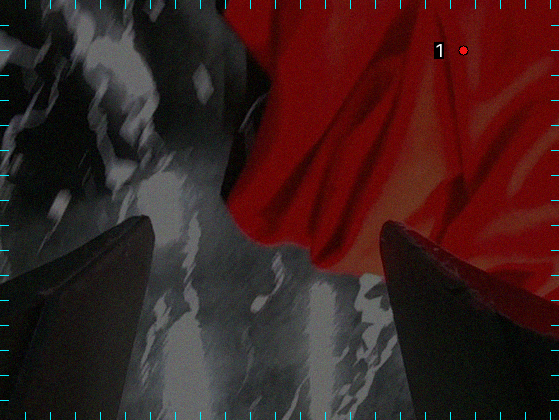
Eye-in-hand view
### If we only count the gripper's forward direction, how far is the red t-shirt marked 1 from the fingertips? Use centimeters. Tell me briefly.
Around 5.1cm forward.

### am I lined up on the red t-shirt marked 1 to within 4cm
No

